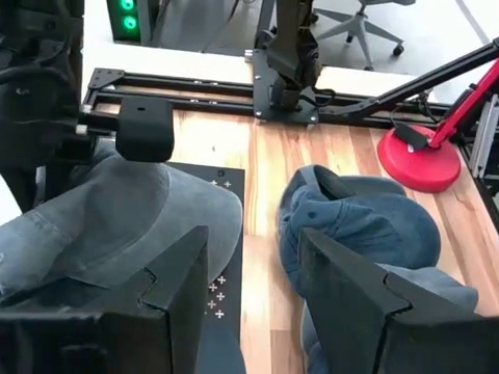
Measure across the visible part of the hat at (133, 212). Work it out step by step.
Real size ≈ 18.6 cm
Endpoints: (15, 218), (242, 207)
Size in pixels = sqrt((242 - 15)^2 + (218 - 207)^2) = 227 px
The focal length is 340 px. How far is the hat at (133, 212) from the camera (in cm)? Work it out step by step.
Distance from the camera = focal length * real size / size in pixels = 340 * 18.6 / 227 = 27.9 cm
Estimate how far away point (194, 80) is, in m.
0.69
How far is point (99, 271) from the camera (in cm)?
26.8
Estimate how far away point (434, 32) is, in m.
2.54
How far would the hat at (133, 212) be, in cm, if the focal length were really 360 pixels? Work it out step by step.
Distance from the camera = focal length * real size / size in pixels = 360 * 18.6 / 227 = 29.5 cm
